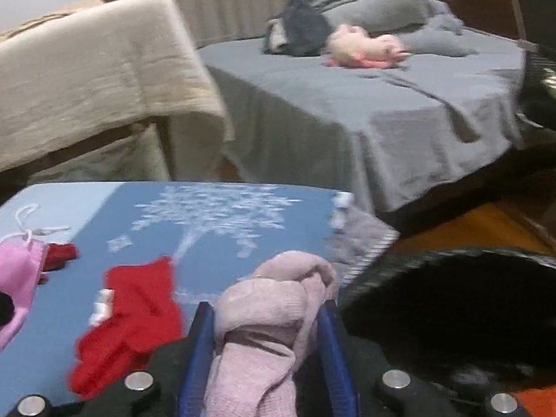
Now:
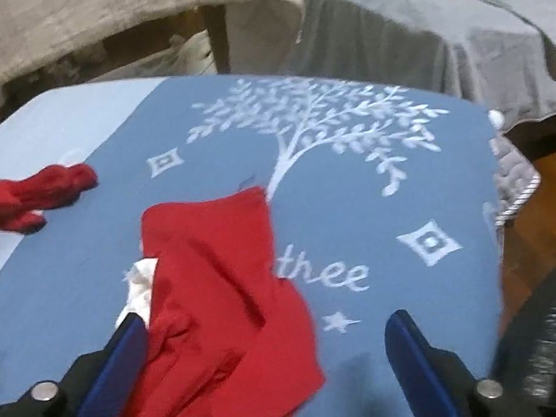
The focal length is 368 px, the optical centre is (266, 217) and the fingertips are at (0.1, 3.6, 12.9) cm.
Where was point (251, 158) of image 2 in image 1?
[169, 240]
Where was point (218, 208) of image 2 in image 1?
[146, 268]
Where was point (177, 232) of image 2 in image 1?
[123, 280]
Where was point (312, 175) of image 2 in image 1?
[202, 248]
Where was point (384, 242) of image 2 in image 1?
[234, 283]
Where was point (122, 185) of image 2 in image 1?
[94, 257]
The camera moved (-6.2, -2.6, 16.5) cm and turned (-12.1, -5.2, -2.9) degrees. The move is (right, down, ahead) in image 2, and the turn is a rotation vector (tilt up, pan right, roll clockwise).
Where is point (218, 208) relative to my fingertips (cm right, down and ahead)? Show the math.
Match in image 1: (146, 268)
Lens distortion: too large to triangulate
Estimated depth ≈ 20.3 cm
Right of the camera = (x - centre x) * depth / focal length = (218 - 266) * 20.3 / 368 = -2.6 cm
Down from the camera = (y - centre y) * depth / focal length = (208 - 217) * 20.3 / 368 = -0.5 cm
Offset = (right, down, depth) - fingertips = (-2.6, -0.5, 20.3) - (0.1, 3.6, 12.9) = (-2.7, -4.1, 7.4) cm
Would the fingertips close on that exact spot? no
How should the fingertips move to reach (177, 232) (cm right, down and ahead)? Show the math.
Match in image 1: (123, 280)
Lens distortion: too large to triangulate
Estimated depth ≈ 18.7 cm
Right of the camera = (x - centre x) * depth / focal length = (177 - 266) * 18.7 / 368 = -4.5 cm
Down from the camera = (y - centre y) * depth / focal length = (232 - 217) * 18.7 / 368 = 0.8 cm
Offset = (right, down, depth) - fingertips = (-4.5, 0.8, 18.7) - (0.1, 3.6, 12.9) = (-4.6, -2.8, 5.8) cm
Would the fingertips close on that exact spot? no
